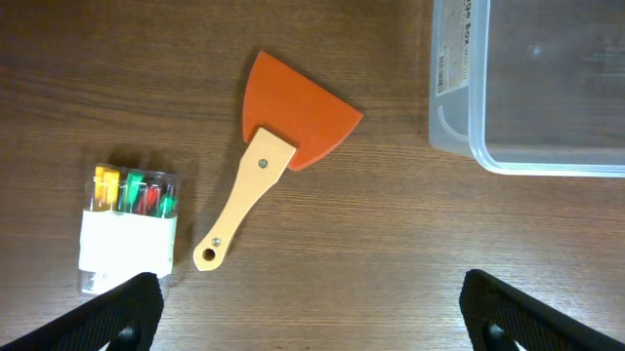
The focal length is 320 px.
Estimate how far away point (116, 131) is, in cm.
26.5
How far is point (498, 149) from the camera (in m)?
0.269
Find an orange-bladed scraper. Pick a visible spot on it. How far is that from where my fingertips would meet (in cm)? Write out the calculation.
Where the fingertips would meet: at (310, 288), depth ≈ 9.5 cm
Orange-bladed scraper: at (300, 121), depth ≈ 25.7 cm
Forward = object depth - fingertip depth = 25.7 - 9.5 = 16.2 cm
Right of the fingertips ≈ -1.0 cm
Down from the fingertips ≈ -7.8 cm
Straight-line distance = sqrt(forward^2 + right^2 + down^2) = sqrt(16.2^2 + (-1.0)^2 + (-7.8)^2) = 18.0 cm
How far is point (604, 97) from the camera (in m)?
0.265
